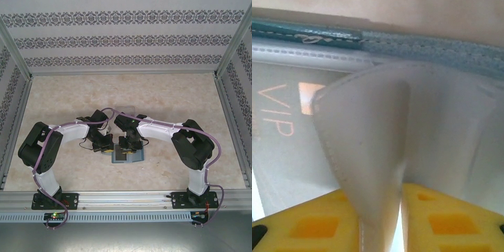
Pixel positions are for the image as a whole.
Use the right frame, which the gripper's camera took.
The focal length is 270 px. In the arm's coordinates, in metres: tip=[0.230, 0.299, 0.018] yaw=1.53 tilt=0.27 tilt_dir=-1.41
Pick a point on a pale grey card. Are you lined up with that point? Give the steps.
Pale grey card: pixel (275, 120)
Going straight down, the gripper lands at: (384, 195)
Offset right in the picture ≈ -0.039 m
Offset up in the picture ≈ 0.022 m
Picture right, in the arm's axes = (cos(yaw), sin(yaw)) = (cos(1.53), sin(1.53)) = (0.041, 0.999)
Picture up, in the arm's axes = (-sin(yaw), cos(yaw)) = (-0.999, 0.041)
Move = offset right × picture right + offset up × picture up = -0.039 × (0.041, 0.999) + 0.022 × (-0.999, 0.041) = (-0.024, -0.038) m
New position = tip + move = (0.230, 0.299) + (-0.024, -0.038) = (0.206, 0.261) m
Length of the move = √((-0.024)² + (-0.038)²) = 0.045 m
Lined up (within 0.02 m)? 0.045 ≥ 0.02, so no
